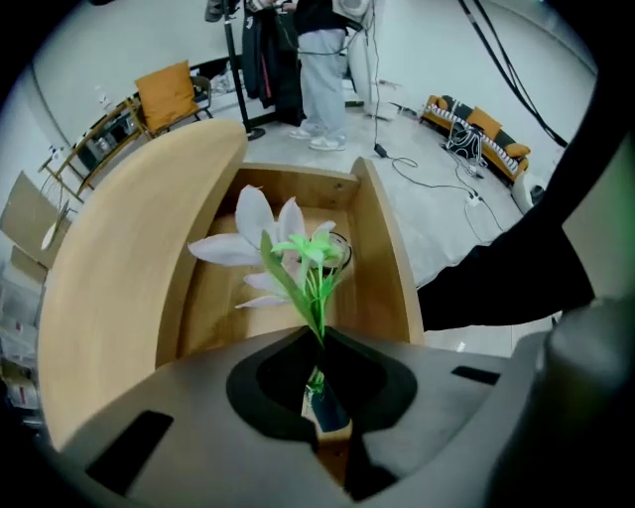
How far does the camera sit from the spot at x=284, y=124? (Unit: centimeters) I'd say 121.2 centimeters.
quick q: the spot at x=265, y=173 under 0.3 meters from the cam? Yes.
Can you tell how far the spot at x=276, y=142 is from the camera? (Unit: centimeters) Maybe 101.9 centimeters.
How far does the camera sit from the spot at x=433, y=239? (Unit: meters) The spot at x=433, y=239 sits about 0.644 meters away.
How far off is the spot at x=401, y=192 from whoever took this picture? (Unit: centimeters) 77.9 centimeters from the camera.
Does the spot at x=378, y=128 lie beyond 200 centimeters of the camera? No.
